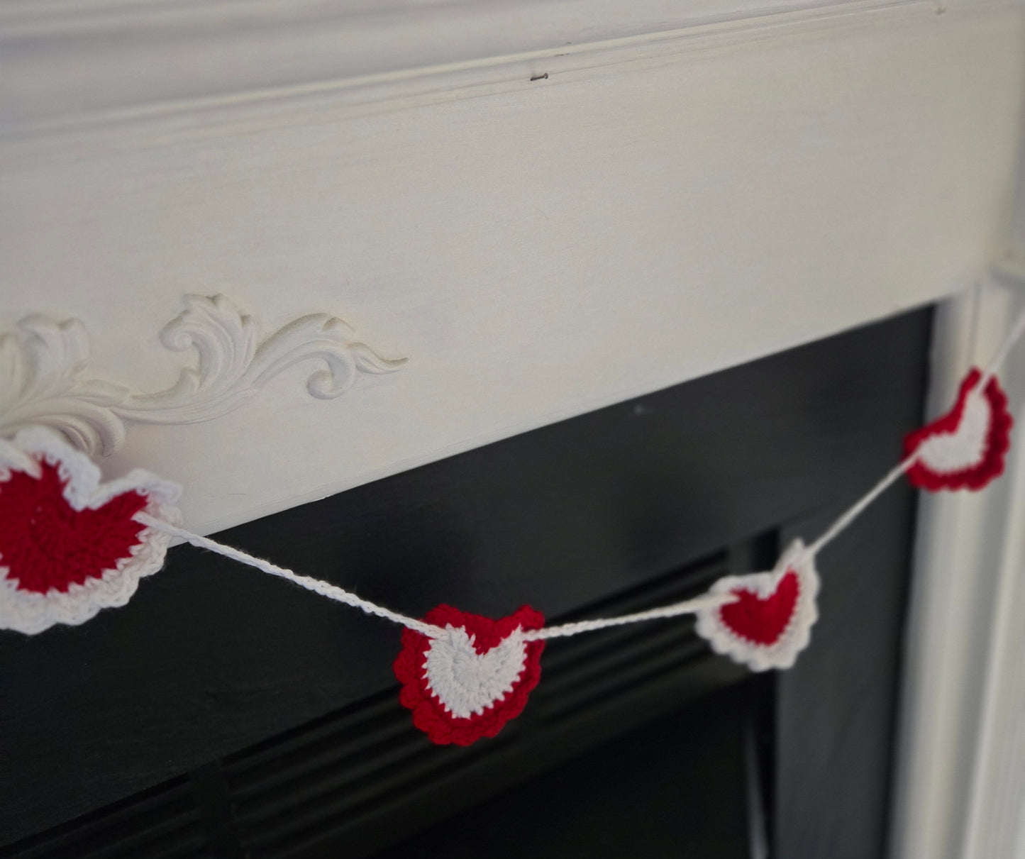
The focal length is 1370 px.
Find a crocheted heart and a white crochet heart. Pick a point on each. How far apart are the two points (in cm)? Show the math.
Crocheted heart: pixel (469, 672), depth ≈ 68.7 cm
White crochet heart: pixel (472, 670), depth ≈ 68.7 cm
Offset across the image ≈ 0.2 cm
Depth offset = 68.7 - 68.7 = 0.0 cm
Straight-line distance = √(offset across the image² + depth offset²) = √(0.2² + 0.0²) = 0.2 cm
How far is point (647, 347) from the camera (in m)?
0.727
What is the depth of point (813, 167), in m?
0.742
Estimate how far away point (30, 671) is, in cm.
63.1
